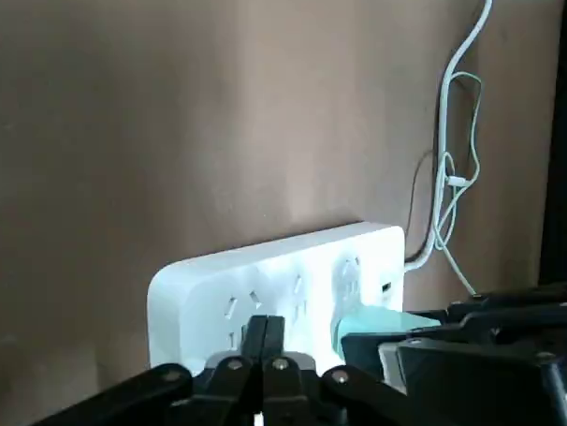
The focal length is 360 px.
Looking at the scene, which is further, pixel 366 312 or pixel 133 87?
pixel 366 312

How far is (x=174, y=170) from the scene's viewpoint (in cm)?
15.6

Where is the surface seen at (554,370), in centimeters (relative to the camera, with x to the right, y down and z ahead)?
(8.8, 5.1, 11.5)

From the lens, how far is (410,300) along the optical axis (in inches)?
13.89

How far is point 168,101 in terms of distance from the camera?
0.152 meters

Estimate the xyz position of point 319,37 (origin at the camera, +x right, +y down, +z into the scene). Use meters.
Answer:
(0.022, -0.107, 0.222)

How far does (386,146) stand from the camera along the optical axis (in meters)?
0.295

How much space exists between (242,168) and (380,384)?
120 mm

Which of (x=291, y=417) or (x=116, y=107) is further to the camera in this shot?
(x=116, y=107)

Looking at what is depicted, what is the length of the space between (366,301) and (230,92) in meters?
0.147

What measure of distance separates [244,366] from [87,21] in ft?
0.420

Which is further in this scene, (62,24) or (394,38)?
(394,38)

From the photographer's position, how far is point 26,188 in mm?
117

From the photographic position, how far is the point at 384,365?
16.9 centimetres

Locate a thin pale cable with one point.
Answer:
[472,143]

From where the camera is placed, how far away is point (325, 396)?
0.101m

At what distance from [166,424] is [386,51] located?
289 mm

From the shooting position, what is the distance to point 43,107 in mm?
119
